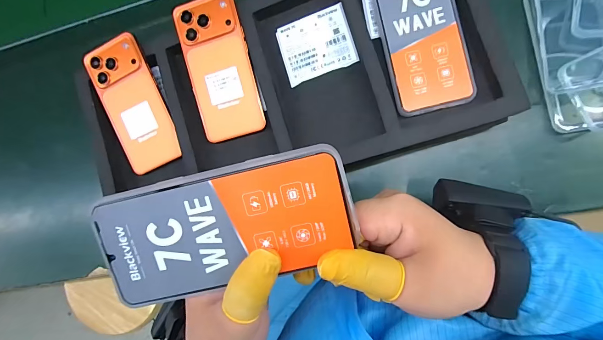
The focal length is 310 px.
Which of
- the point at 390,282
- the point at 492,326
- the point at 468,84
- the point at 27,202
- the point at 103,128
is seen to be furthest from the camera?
the point at 27,202

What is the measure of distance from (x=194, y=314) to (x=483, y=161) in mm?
341

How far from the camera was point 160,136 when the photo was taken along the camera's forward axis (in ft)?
1.27

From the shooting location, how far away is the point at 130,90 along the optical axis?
0.39 meters

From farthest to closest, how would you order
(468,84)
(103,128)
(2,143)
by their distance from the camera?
(2,143), (103,128), (468,84)

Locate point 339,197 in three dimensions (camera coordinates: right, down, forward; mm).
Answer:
(24, 17, 194)

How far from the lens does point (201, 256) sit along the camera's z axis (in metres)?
0.21

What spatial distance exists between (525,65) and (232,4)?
0.34m

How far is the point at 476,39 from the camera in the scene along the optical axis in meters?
0.32

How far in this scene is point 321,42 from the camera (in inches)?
14.42

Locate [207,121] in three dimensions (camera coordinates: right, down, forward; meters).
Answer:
(-0.114, -0.059, 0.378)

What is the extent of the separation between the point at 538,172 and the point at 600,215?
533 mm

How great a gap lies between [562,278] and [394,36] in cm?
26.2

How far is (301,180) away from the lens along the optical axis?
0.19 meters

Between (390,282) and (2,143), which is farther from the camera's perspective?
(2,143)

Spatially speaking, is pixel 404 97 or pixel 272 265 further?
pixel 404 97

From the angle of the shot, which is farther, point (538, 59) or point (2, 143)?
point (2, 143)

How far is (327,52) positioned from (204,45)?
0.480ft

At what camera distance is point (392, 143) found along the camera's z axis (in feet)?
1.07

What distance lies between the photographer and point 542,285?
208 millimetres

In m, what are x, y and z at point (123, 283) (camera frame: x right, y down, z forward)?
(-0.120, 0.076, 0.210)

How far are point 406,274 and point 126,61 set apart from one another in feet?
1.30

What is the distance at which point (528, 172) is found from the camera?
35.2cm
